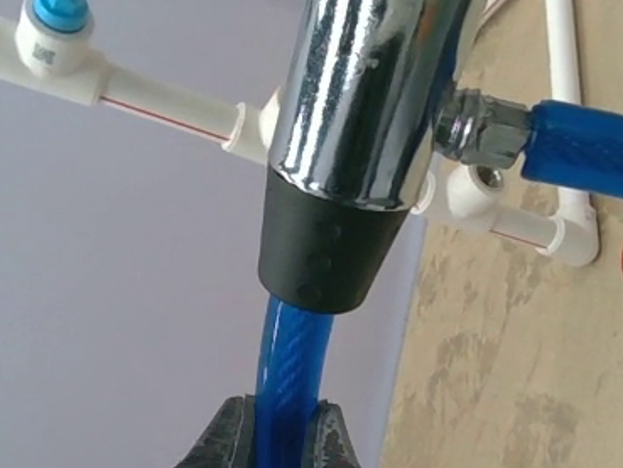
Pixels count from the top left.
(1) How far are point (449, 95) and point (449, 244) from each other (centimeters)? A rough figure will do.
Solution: 72 centimeters
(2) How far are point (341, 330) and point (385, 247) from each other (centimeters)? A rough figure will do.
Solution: 75 centimeters
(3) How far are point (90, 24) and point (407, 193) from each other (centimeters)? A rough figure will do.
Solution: 35 centimeters
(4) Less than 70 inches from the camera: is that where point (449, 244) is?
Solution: Yep
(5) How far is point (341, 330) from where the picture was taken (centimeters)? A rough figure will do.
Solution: Its depth is about 86 centimeters.
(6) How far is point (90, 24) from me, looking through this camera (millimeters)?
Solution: Estimated at 412 millimeters.
